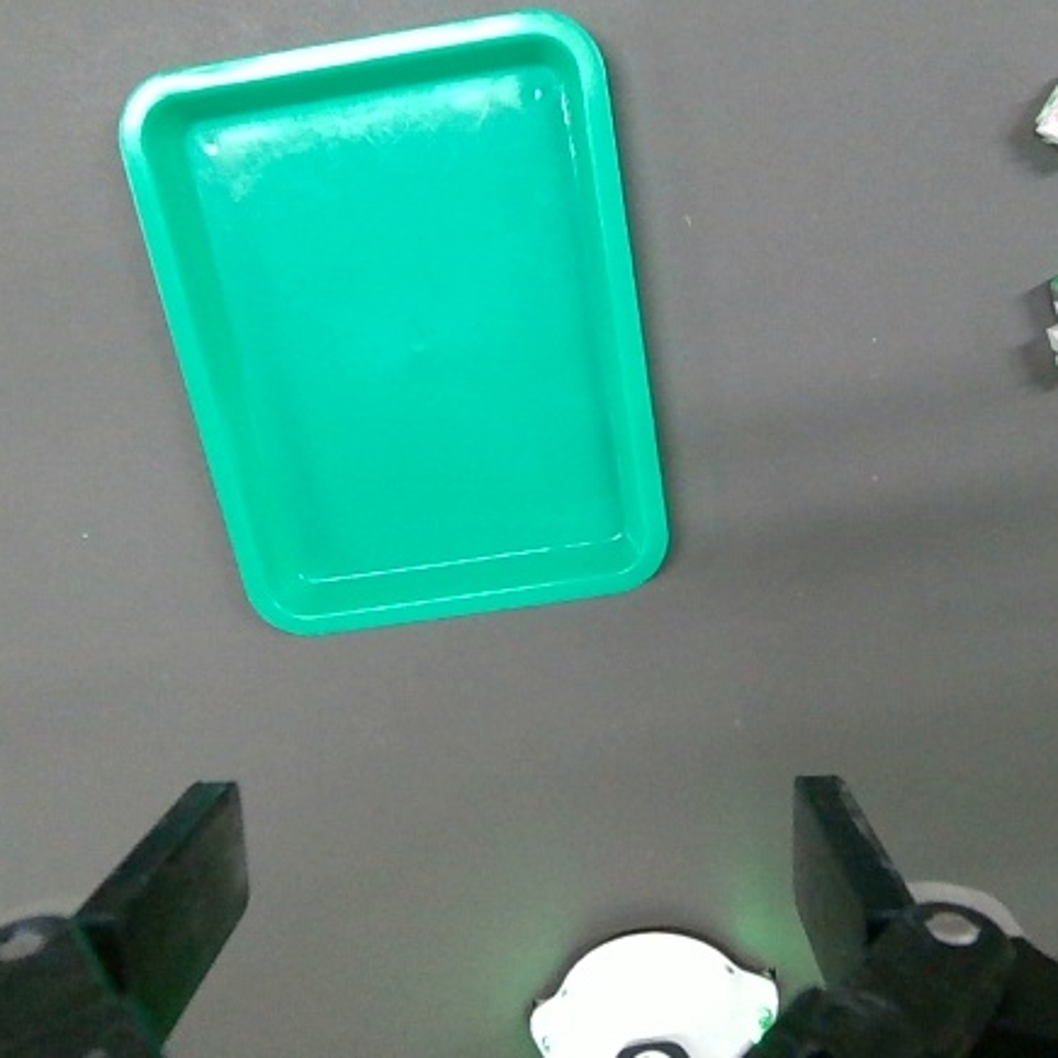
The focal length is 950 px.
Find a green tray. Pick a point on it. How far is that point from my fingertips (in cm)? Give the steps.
Where the fingertips would meet: pixel (522, 841), depth ~ 16.4 cm
Green tray: pixel (387, 229), depth ~ 54.1 cm
Forward = object depth - fingertip depth = 54.1 - 16.4 = 37.7 cm
Right of the fingertips ~ -10.1 cm
Down from the fingertips ~ -20.9 cm
Distance = sqrt(forward**2 + right**2 + down**2) = sqrt(37.7**2 + (-10.1)**2 + (-20.9)**2) = 44.3 cm
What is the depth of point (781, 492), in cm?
59.1
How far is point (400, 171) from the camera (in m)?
0.53
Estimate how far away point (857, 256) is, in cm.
54.7
